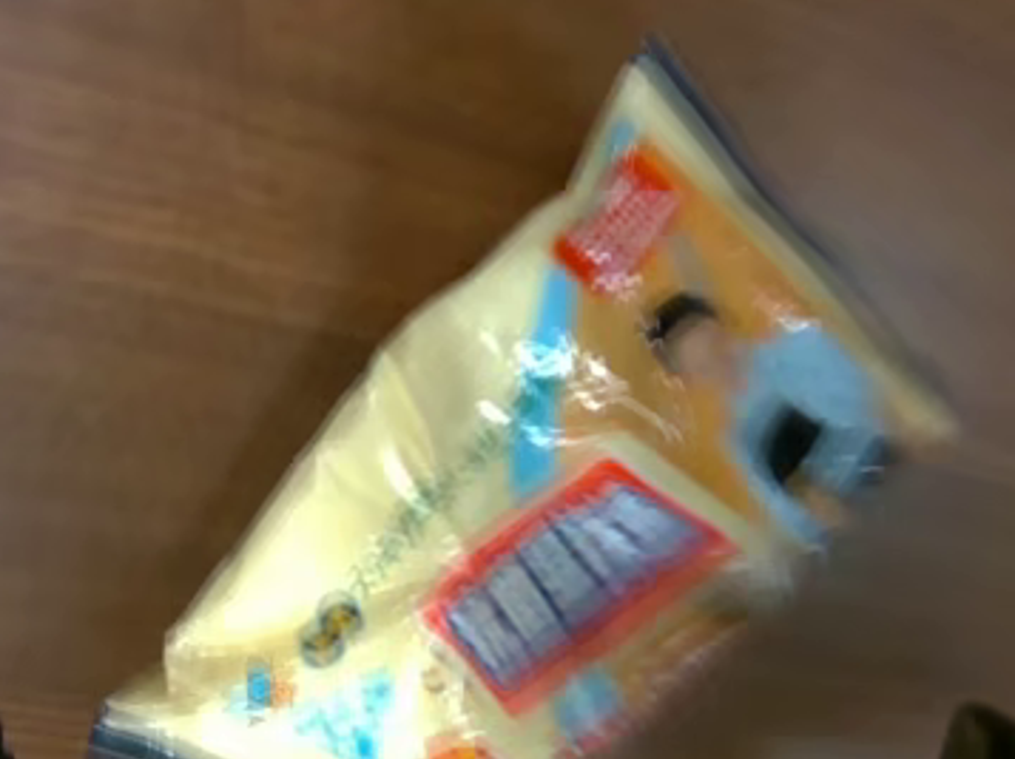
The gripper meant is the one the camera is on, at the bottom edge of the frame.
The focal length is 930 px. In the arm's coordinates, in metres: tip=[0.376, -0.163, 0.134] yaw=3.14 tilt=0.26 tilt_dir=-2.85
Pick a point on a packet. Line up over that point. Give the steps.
Packet: pixel (609, 439)
Spot straight below the gripper: (323, 351)
Error right in the picture: about 0.056 m
Error up in the picture: about -0.009 m
Picture right, in the arm's axes = (cos(yaw), sin(yaw)) = (cos(3.14), sin(3.14)) = (-1.000, 0.002)
Picture up, in the arm's axes = (-sin(yaw), cos(yaw)) = (-0.002, -1.000)
Move = error right * picture right + error up * picture up = 0.056 * (-1.000, 0.002) + (-0.009) * (-0.002, -1.000) = (-0.056, 0.009) m
Target = tip + move = (0.376, -0.163) + (-0.056, 0.009) = (0.320, -0.154) m
Distance to move = sqrt((-0.056)^2 + 0.009^2) = 0.057 m
Lined up already (within 0.02 m)? 0.057 >= 0.02, so no
